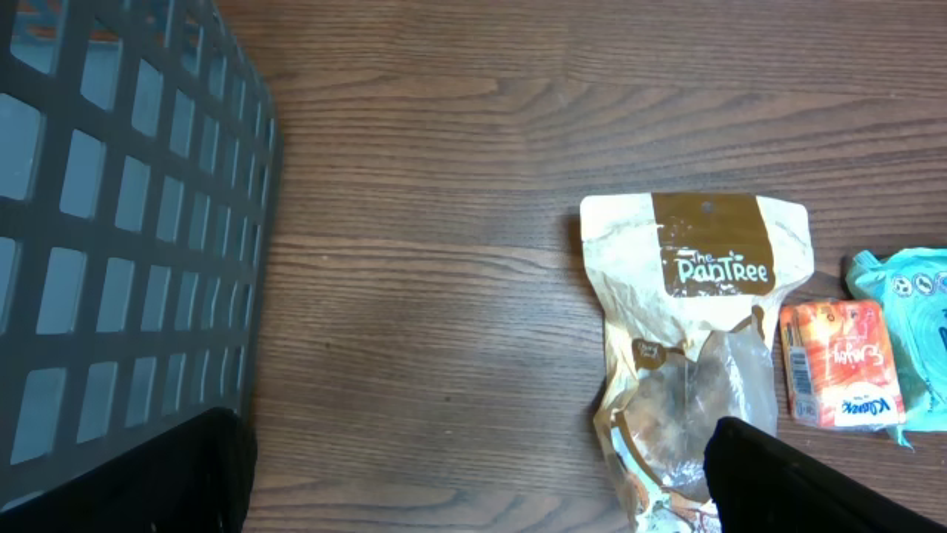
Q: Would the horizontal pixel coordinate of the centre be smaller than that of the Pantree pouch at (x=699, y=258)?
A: yes
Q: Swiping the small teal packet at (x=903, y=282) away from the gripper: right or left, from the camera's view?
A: right
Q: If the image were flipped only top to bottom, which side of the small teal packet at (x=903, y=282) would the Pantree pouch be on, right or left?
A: left
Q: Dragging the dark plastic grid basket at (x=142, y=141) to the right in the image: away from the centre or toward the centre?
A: toward the centre
